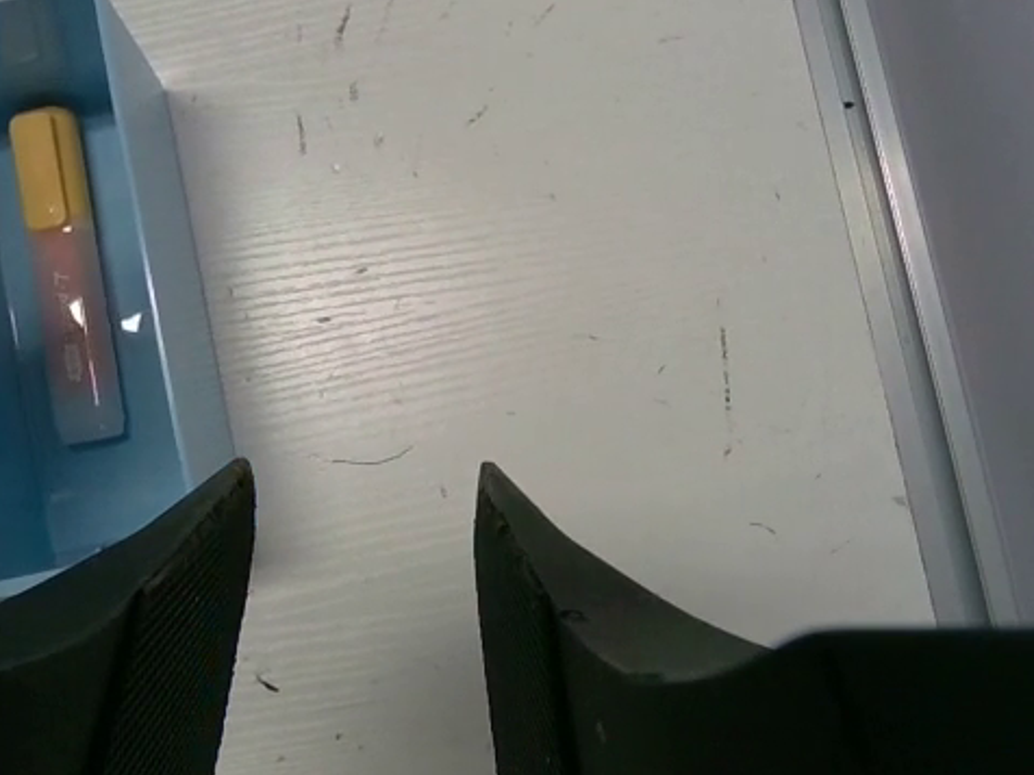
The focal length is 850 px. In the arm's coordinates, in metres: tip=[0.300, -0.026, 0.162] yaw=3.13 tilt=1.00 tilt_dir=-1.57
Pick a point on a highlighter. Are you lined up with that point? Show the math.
Highlighter: at (46, 148)
Spot straight below the gripper: (390, 484)
Offset right in the picture ~ -0.116 m
Offset up in the picture ~ 0.112 m
Picture right, in the arm's axes = (cos(yaw), sin(yaw)) = (cos(3.13), sin(3.13)) = (-1.000, 0.012)
Picture up, in the arm's axes = (-sin(yaw), cos(yaw)) = (-0.012, -1.000)
Move = offset right * picture right + offset up * picture up = -0.116 * (-1.000, 0.012) + 0.112 * (-0.012, -1.000) = (0.115, -0.113) m
Goal = tip + move = (0.300, -0.026) + (0.115, -0.113) = (0.415, -0.139) m
Distance to move = sqrt(0.115**2 + (-0.113)**2) = 0.161 m
Lined up (within 0.02 m)? 0.161 >= 0.02, so no
